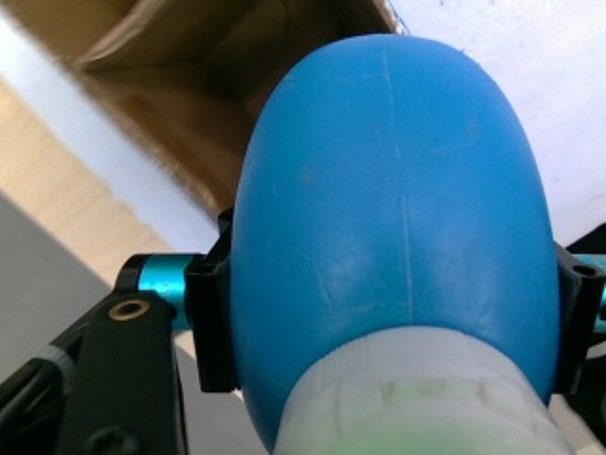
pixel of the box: (213, 65)
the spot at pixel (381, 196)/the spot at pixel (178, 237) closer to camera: The spot at pixel (381, 196).
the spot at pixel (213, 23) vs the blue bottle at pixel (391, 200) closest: The blue bottle at pixel (391, 200).
